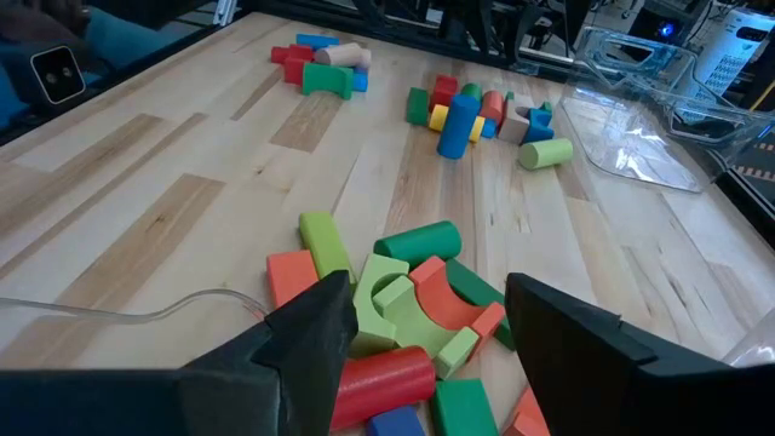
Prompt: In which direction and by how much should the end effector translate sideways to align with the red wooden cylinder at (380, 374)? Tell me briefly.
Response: About 1.9cm left.

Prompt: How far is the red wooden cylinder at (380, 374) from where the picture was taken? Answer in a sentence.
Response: I'd estimate 20.0cm.

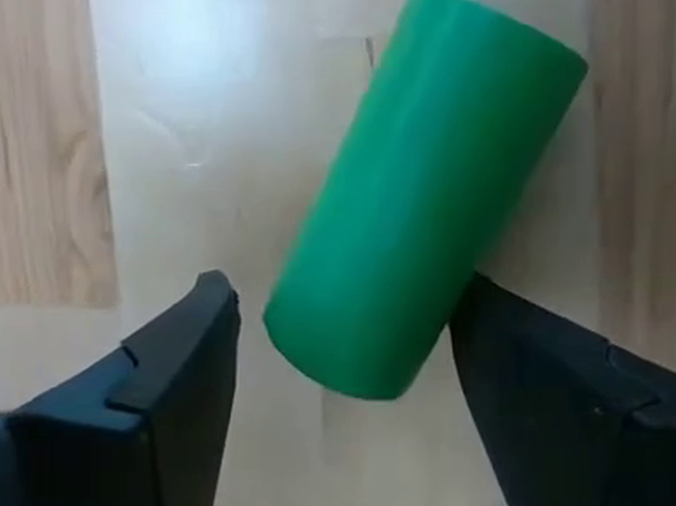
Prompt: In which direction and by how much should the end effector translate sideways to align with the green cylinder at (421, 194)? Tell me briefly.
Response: About 0.8cm right.

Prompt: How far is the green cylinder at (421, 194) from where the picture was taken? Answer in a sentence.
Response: I'd estimate 7.9cm.

